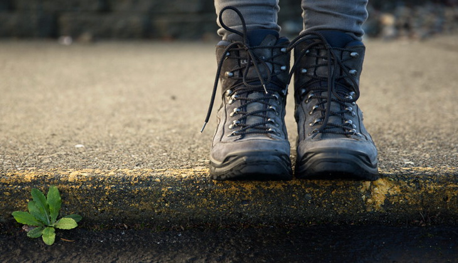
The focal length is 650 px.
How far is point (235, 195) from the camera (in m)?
0.91
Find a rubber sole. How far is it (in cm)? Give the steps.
Pixel: (253, 167)
Opposite edges: (209, 169), (290, 166)
Span in the image = √((290 − 209)² + (169 − 166)²) = 81 px
True span ≈ 10.6 cm
Depth = focal length × true span ÷ span in the image = 650 × 10.6 ÷ 81 = 85.1 cm
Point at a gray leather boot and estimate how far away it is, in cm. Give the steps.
Pixel: (251, 108)
Opposite edges: (240, 14), (249, 178)
Span in the image = √((249 − 240)² + (178 − 14)²) = 164 px
True span ≈ 23.5 cm
Depth = focal length × true span ÷ span in the image = 650 × 23.5 ÷ 164 = 93.1 cm
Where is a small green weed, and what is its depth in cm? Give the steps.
Pixel: (46, 215)
Opposite edges: (14, 211), (76, 226)
Span in the image = √((76 − 14)² + (226 − 211)²) = 64 px
True span ≈ 8.8 cm
Depth = focal length × true span ÷ span in the image = 650 × 8.8 ÷ 64 = 89.4 cm
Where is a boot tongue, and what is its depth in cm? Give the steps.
Pixel: (251, 72)
Opposite edges: (253, 136), (259, 29)
Span in the image = √((259 − 253)² + (136 − 29)²) = 107 px
True span ≈ 15.3 cm
Depth = focal length × true span ÷ span in the image = 650 × 15.3 ÷ 107 = 92.9 cm
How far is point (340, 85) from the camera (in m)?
0.94
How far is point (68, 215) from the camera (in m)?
0.91
